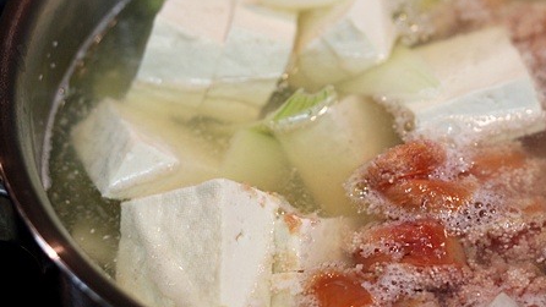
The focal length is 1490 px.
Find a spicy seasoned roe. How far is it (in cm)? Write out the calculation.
Pixel: (409, 245)
Edge pixels: (360, 244), (462, 247)
Size in pixels = √((462 − 360)² + (247 − 244)²) = 102 px
Actual size ≈ 2.6 cm
Distance from the camera = focal length × actual size / size in pixels = 1490 × 2.6 / 102 = 38.0 cm
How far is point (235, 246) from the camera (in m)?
0.366
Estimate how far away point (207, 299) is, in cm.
36.0
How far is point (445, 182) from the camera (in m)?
0.394
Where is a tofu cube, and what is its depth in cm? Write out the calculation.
Pixel: (201, 250)
Edge pixels: (120, 244), (272, 255)
Size in pixels = √((272 − 120)² + (255 − 244)²) = 152 px
Actual size ≈ 3.8 cm
Distance from the camera = focal length × actual size / size in pixels = 1490 × 3.8 / 152 = 37.2 cm
